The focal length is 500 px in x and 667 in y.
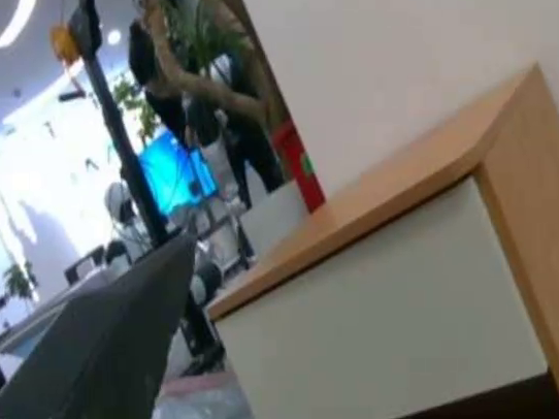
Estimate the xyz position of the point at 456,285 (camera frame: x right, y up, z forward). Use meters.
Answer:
(0.165, -0.054, 0.456)

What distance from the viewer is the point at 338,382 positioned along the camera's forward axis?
57.0 cm

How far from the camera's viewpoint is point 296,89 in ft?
3.041

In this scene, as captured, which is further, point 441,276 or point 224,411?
point 224,411

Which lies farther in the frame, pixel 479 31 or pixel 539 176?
pixel 479 31

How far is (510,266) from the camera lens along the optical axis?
42.7 cm

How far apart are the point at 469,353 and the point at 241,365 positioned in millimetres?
294

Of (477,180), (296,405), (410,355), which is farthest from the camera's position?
(296,405)

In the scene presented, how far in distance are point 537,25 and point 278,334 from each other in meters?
0.474

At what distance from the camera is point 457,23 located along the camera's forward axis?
72.4 centimetres

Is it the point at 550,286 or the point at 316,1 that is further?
the point at 316,1

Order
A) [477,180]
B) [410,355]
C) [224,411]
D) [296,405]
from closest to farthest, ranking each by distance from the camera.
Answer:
[477,180]
[410,355]
[296,405]
[224,411]

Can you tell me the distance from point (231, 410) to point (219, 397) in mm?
24

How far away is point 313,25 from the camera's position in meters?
0.872

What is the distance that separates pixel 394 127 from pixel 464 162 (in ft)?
1.381

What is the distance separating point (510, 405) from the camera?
0.808 meters

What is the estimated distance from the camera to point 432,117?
0.786 meters

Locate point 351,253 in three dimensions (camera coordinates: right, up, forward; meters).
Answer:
(0.074, -0.034, 0.512)

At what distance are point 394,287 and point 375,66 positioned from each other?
40.5 centimetres

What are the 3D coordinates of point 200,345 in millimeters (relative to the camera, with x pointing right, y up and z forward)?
(-362, -482, 2504)

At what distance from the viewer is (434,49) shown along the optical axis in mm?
755

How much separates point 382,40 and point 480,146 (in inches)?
16.18

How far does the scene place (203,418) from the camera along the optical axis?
0.785 m
